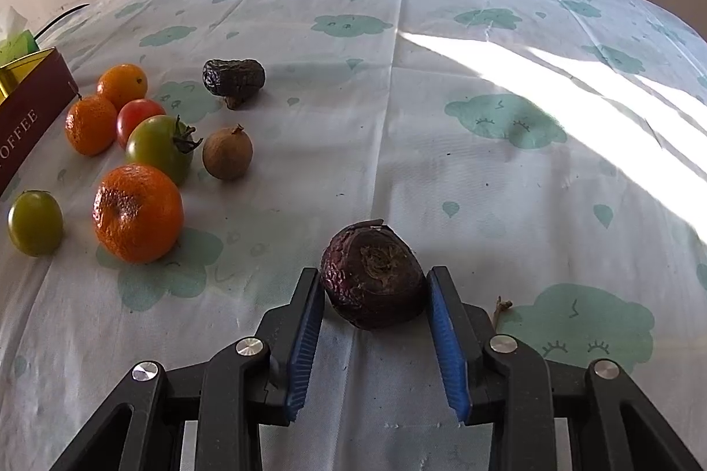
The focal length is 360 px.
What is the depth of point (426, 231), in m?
0.143
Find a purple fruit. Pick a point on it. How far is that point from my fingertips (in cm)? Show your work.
Where the fingertips would meet: at (374, 286), depth ≈ 12.9 cm
Purple fruit: at (373, 282), depth ≈ 10.6 cm
Ahead = object depth − fingertip depth = 10.6 − 12.9 = -2.3 cm
Right of the fingertips ≈ 0.0 cm
Down from the fingertips ≈ -0.8 cm
Total distance = √(ahead² + right² + down²) = √((-2.3)² + 0.0² + (-0.8)²) = 2.4 cm
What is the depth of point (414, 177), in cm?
16.2
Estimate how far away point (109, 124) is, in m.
0.177
